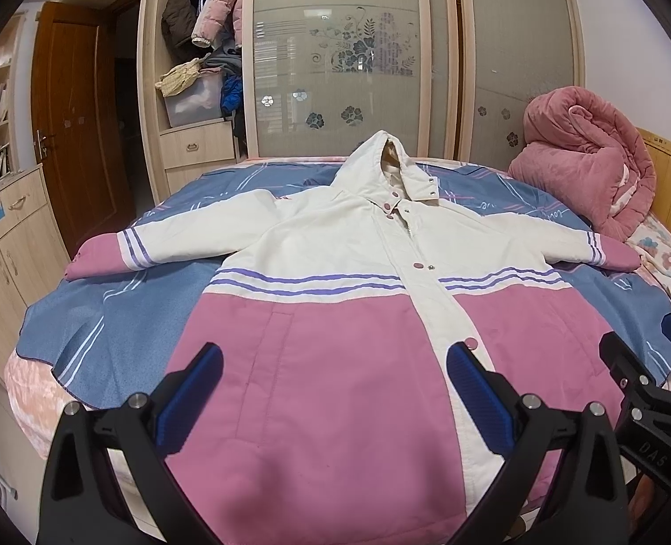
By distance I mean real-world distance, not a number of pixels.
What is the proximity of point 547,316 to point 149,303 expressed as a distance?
19.87 inches

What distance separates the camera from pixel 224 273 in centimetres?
30.6

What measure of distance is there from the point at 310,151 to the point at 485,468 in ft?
4.014

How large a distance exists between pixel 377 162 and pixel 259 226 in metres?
0.342

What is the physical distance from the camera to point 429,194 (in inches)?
21.31

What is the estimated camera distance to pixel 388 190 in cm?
56.7

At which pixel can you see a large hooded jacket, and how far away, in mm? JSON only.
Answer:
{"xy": [333, 268], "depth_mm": 347}

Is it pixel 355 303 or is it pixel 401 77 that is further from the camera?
pixel 401 77

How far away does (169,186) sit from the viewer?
124.0 cm

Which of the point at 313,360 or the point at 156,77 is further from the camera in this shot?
the point at 156,77

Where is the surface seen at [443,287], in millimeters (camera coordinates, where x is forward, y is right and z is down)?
(325, 137, 19)

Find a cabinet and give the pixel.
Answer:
[10, 246]

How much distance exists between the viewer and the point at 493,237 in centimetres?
43.5

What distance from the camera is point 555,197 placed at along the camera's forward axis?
0.690 meters

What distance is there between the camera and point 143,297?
30.2cm

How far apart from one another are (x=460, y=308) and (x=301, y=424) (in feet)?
0.683

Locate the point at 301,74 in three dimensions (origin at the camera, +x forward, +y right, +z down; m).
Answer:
(0.924, -0.142, -0.836)

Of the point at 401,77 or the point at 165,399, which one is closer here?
the point at 165,399

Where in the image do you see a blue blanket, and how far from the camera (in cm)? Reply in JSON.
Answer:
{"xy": [107, 322], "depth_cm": 24.8}

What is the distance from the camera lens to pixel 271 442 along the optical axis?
16.6 cm
